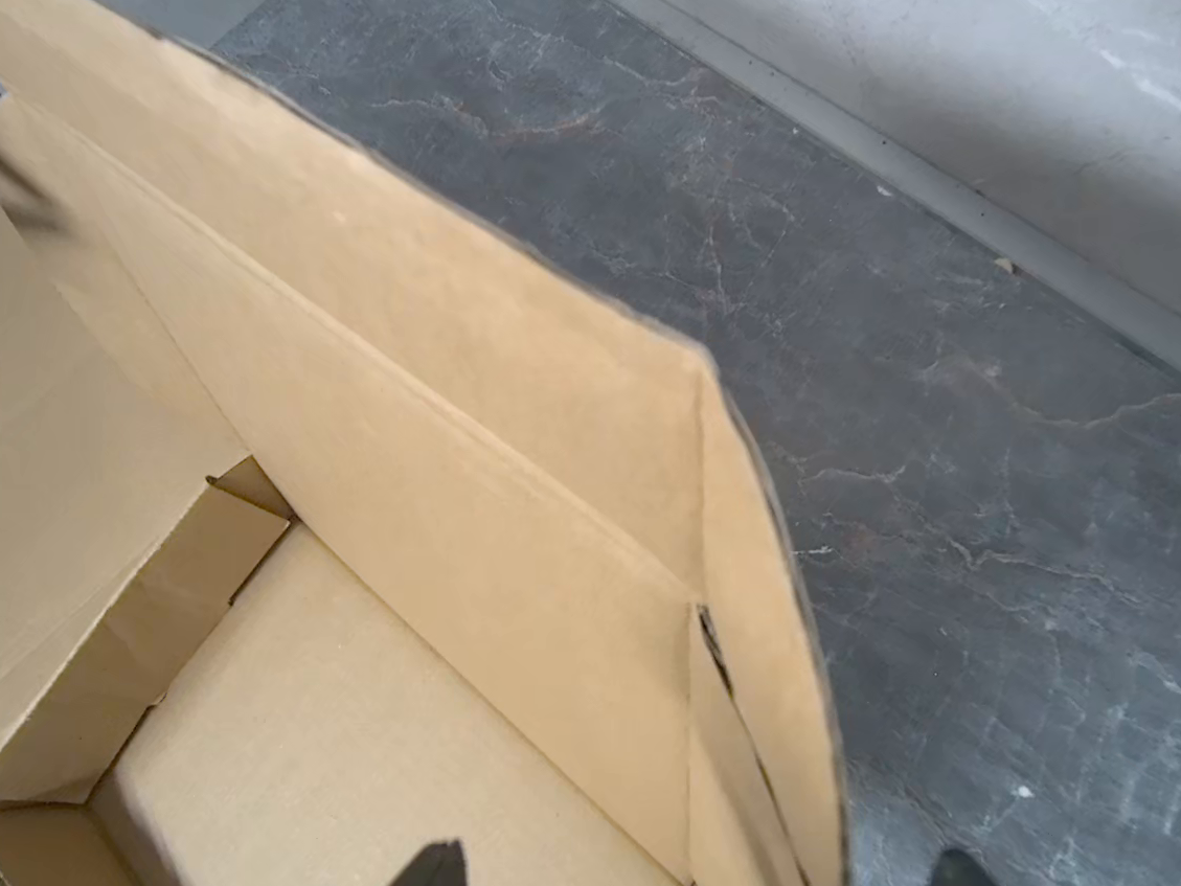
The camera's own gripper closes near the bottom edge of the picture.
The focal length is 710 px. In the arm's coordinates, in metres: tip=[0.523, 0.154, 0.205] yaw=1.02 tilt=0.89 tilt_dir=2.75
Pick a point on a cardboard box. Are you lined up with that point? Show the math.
Cardboard box: pixel (184, 839)
Where the gripper would land if it went straight down: (788, 828)
Error right in the picture ≈ -0.278 m
Error up in the picture ≈ -0.002 m
Picture right, in the arm's axes = (cos(yaw), sin(yaw)) = (cos(1.02), sin(1.02)) = (0.523, 0.852)
Picture up, in the arm's axes = (-sin(yaw), cos(yaw)) = (-0.852, 0.523)
Move = error right × picture right + error up × picture up = -0.278 × (0.523, 0.852) + (-0.002) × (-0.852, 0.523) = (-0.144, -0.238) m
Goal = tip + move = (0.523, 0.154) + (-0.144, -0.238) = (0.379, -0.084) m
Length of the move = √((-0.144)² + (-0.238)²) = 0.278 m
Lined up (within 0.02 m)? 0.278 ≥ 0.02, so no
